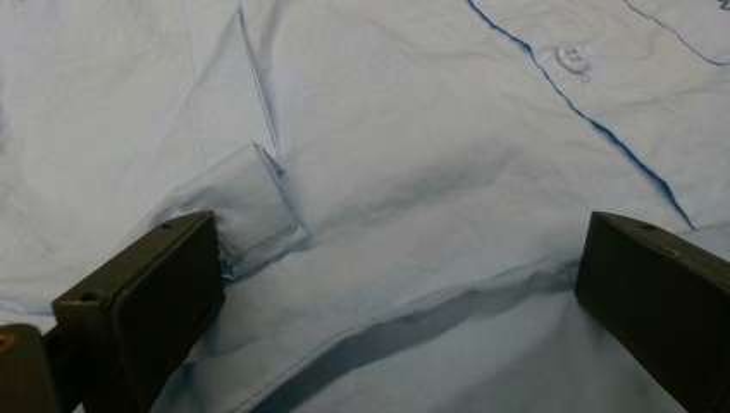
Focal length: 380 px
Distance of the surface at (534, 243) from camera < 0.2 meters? Yes.
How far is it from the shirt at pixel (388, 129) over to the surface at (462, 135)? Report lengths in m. 0.022 meters.
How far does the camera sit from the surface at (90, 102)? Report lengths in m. 0.124 meters.
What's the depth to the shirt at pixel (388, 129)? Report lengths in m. 0.111 meters.
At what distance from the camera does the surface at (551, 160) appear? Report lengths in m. 0.104 meters.
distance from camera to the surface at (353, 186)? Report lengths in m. 0.100 meters.
